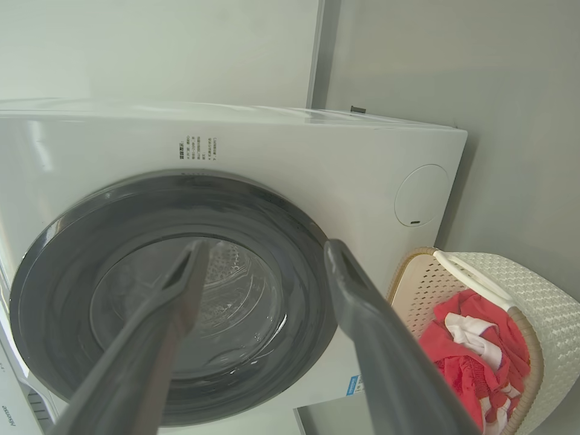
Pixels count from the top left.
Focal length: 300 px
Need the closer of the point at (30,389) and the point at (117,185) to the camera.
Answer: the point at (117,185)
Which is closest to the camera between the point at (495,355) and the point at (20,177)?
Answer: the point at (20,177)
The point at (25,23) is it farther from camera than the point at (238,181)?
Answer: yes
